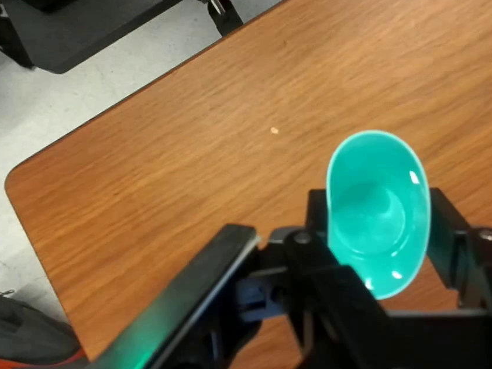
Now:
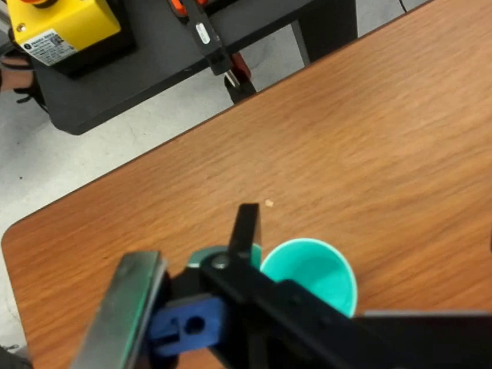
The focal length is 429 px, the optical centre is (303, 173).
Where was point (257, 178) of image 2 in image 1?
[260, 106]
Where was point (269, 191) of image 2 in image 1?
[273, 119]
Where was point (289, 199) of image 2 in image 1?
[294, 125]
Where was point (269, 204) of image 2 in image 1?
[274, 132]
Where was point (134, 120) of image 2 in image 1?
[99, 57]
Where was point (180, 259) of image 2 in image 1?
[191, 190]
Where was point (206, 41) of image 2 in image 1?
out of view
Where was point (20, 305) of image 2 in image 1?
[36, 245]
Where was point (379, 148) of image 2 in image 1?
[378, 71]
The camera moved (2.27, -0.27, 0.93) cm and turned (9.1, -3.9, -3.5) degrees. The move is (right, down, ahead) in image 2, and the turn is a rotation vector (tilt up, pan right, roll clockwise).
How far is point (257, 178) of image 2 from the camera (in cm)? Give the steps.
Match in image 1: (260, 106)
Lens distortion: small
With the camera's turn undone = (260, 106) rotated by (-9.1, 3.9, 3.5) degrees = (292, 173)
Shift in x = 292 - 257 = 35 px
Pixels from centre = 292 - 303 = -11 px
Depth = (focal length * move right - pixels from centre * move ahead) / shift = (429 * 2.27 - (-11) * 0.93) / 35 = (973.83 - (-10.23)) / 35 = 984.06 / 35 = 28.1 cm
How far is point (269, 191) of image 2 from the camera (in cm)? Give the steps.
Match in image 1: (273, 119)
Lens distortion: small
With the camera's turn undone = (273, 119) rotated by (-9.1, 3.9, 3.5) degrees = (304, 187)
Shift in x = 304 - 269 = 35 px
Pixels from centre = 304 - 303 = 1 px
Depth = (focal length * move right - pixels from centre * move ahead) / shift = (429 * 2.27 - 1 * 0.93) / 35 = (973.83 - 0.93) / 35 = 972.9 / 35 = 27.8 cm
